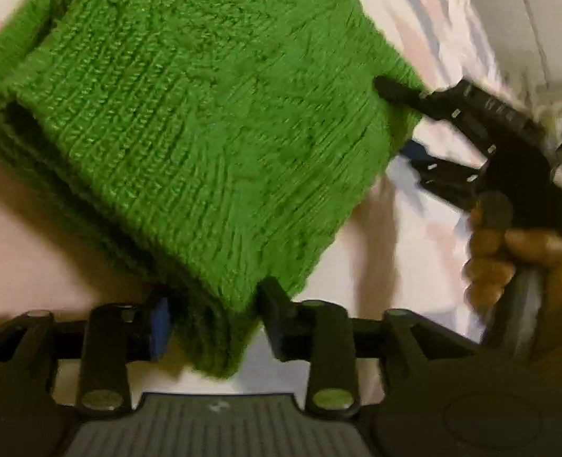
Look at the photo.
(1) Could you estimate how far the spot at pixel (525, 192) is from the camera? Roughly is fine.
Solution: ~20 centimeters
(2) What distance is the spot at pixel (320, 65) from the camera at? Roughly is fine.
Solution: ~21 centimeters
(3) Can you estimate how far the spot at pixel (320, 65) is from the spot at pixel (15, 205)? Roughly is fine.
Solution: ~17 centimeters
